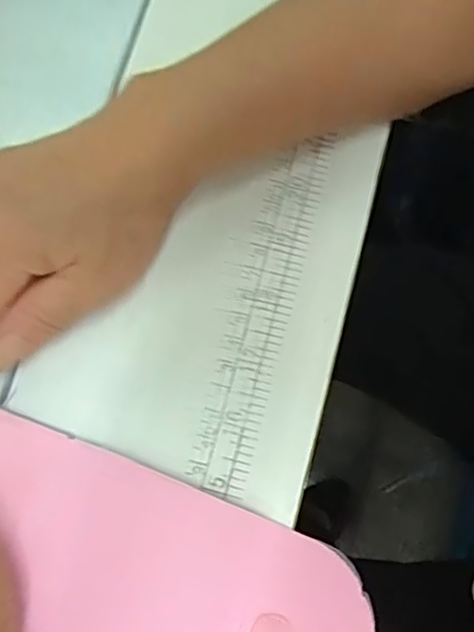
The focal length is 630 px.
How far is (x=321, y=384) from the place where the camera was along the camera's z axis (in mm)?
244

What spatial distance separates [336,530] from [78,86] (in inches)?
26.45

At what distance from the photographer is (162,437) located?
240 mm

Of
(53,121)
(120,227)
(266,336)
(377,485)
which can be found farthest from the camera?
(377,485)

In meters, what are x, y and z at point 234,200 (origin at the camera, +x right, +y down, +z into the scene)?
(-0.001, -0.048, 0.269)

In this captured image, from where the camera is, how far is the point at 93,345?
0.251 m

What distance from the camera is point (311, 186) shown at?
271mm

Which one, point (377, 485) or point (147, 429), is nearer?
point (147, 429)

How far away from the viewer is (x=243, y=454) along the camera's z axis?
0.237 metres

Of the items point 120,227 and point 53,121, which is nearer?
point 120,227

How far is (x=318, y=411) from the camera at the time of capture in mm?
241

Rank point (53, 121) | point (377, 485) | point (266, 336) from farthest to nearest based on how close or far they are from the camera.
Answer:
point (377, 485) → point (53, 121) → point (266, 336)

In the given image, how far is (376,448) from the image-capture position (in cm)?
92.9

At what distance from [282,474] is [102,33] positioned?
21.8cm

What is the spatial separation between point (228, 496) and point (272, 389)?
0.044 m

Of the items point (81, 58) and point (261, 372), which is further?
point (81, 58)

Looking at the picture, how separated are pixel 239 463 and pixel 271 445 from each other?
14 millimetres

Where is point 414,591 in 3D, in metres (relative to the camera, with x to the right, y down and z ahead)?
(0.139, 0.216, 0.475)

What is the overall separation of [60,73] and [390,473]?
0.781 m

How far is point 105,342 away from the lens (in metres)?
0.252

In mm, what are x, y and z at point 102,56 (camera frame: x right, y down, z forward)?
(-62, -118, 298)

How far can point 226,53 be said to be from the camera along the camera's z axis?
244 mm

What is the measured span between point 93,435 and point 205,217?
101 millimetres
